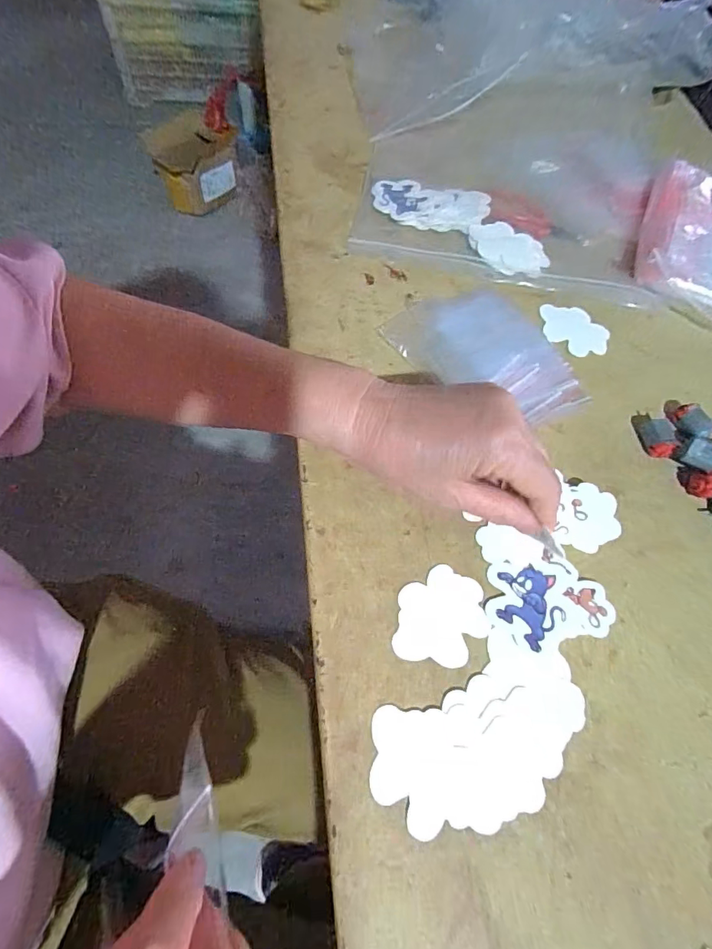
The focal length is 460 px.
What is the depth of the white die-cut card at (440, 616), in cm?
27.8
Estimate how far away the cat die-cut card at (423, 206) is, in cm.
45.0
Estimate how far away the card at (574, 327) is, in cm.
39.8
